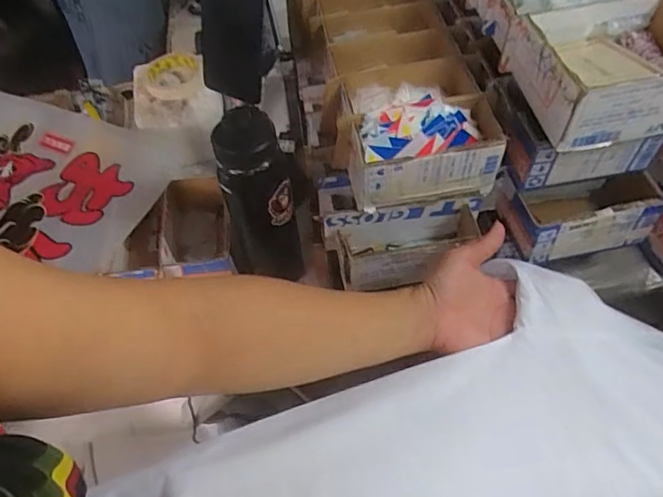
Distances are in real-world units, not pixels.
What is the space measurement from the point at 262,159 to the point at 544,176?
0.310m

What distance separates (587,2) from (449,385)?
1.384 ft

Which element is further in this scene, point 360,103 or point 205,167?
point 205,167

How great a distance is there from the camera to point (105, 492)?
1.543 ft

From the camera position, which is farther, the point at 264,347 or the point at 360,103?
the point at 360,103

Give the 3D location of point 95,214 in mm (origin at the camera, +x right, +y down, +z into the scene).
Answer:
(-327, -47, 724)

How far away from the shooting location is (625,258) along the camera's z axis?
2.361 feet

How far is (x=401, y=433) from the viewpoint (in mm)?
461

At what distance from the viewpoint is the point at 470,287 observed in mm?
512

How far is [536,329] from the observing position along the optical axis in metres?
0.492

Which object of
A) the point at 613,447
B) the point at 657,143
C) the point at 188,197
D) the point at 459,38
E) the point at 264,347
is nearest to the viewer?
the point at 264,347

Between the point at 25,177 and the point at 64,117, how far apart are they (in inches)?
4.71

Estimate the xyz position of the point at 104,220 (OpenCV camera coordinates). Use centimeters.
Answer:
(-31.1, -3.8, 71.6)

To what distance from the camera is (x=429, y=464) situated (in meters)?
0.449

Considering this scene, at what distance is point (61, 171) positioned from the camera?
0.782 m

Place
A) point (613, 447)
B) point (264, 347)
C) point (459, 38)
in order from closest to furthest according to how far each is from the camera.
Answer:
point (264, 347)
point (613, 447)
point (459, 38)

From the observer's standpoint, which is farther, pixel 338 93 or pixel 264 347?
pixel 338 93

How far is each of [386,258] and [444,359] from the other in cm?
13.1

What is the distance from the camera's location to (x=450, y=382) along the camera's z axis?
1.562 feet

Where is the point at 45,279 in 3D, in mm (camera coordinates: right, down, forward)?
(-151, 17, 276)

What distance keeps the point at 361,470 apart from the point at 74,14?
1.284 m

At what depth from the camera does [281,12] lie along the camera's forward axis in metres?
1.093

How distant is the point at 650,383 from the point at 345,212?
1.117ft
